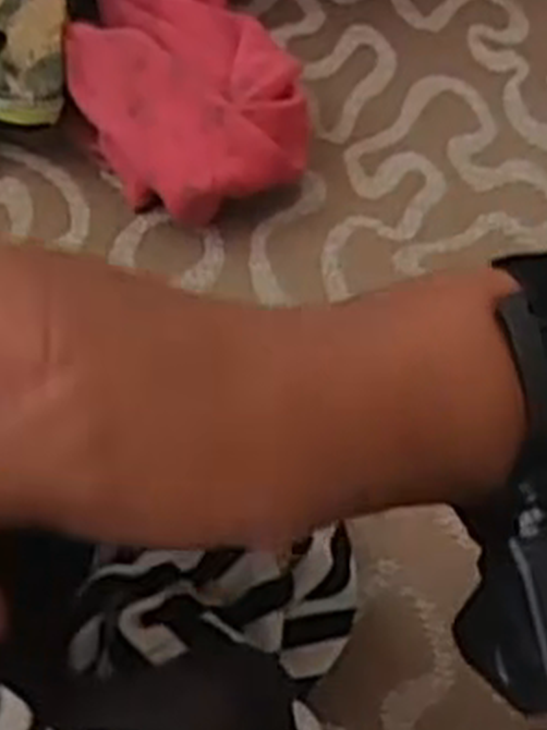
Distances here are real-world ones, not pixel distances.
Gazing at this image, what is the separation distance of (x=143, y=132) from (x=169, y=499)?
8.43 inches

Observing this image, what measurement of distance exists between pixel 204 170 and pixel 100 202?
45 mm

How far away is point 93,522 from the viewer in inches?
10.15

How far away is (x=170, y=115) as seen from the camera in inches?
17.82

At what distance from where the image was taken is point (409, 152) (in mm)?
501

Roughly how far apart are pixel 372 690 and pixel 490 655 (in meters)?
0.093

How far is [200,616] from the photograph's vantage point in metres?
0.299

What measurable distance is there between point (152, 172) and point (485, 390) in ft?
0.651

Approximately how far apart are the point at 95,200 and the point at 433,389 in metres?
0.218

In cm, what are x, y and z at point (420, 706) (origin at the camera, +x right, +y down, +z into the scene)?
(4.2, 9.6, 36.3)

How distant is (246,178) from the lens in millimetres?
445

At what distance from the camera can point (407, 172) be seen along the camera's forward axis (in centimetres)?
49.3

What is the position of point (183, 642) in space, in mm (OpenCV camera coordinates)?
(-20, 61, 288)

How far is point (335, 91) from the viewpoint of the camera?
0.527 meters

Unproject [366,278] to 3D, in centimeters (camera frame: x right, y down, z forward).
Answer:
(3.3, -3.1, 44.7)

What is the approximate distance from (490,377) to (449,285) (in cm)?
3.0

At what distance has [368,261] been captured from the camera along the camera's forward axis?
0.452 metres

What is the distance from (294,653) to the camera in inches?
13.62
